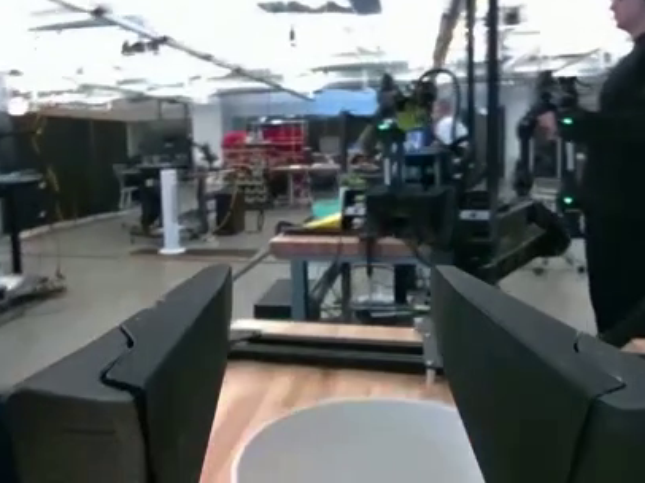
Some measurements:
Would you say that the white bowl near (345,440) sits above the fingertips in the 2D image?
No.

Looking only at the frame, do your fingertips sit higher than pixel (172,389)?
Yes.

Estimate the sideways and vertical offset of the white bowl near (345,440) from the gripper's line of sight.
1.8 cm right, 16.7 cm down.

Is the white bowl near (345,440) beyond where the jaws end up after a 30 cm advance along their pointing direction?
No.

